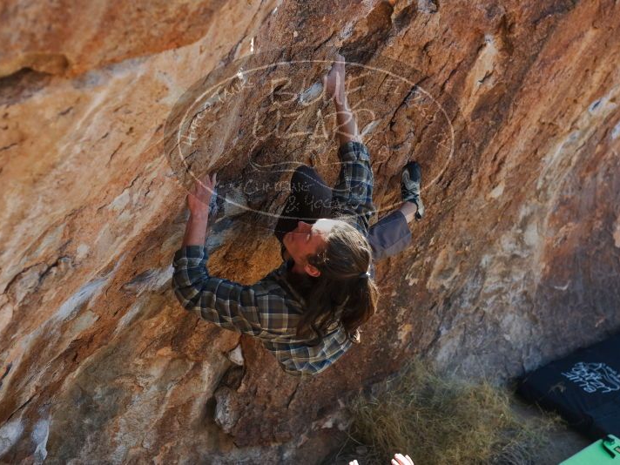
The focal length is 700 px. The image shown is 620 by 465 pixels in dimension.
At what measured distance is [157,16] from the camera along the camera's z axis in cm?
135

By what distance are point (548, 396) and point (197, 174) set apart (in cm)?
243

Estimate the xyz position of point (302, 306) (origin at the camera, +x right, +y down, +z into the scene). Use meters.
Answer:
(-0.02, 0.20, 1.92)

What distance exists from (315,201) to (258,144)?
0.91 ft

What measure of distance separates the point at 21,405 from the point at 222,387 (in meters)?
0.86

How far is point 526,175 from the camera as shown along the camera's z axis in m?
3.20

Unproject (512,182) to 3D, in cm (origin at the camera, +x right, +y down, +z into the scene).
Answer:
(91, -22, 315)

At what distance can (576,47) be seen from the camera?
106 inches

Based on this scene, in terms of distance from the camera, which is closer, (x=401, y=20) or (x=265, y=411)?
(x=401, y=20)

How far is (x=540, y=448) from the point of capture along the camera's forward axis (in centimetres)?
333

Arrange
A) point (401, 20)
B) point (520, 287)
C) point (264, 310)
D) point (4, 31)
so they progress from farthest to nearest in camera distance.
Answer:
point (520, 287)
point (401, 20)
point (264, 310)
point (4, 31)

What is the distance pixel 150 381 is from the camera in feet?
8.75

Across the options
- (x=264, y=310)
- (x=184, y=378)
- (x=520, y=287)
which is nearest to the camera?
(x=264, y=310)

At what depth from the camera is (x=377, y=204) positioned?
2.66 m

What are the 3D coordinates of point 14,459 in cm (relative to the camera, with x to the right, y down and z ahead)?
(-97, 75, 233)

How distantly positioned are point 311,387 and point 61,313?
1336mm

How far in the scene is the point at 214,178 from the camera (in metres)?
2.05

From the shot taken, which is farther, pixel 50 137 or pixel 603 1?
pixel 603 1

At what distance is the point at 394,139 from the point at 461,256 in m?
0.92

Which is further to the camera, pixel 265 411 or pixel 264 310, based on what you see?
pixel 265 411

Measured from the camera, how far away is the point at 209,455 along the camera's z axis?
2.93 m

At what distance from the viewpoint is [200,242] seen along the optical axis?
1.92 meters

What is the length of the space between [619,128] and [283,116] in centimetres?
217
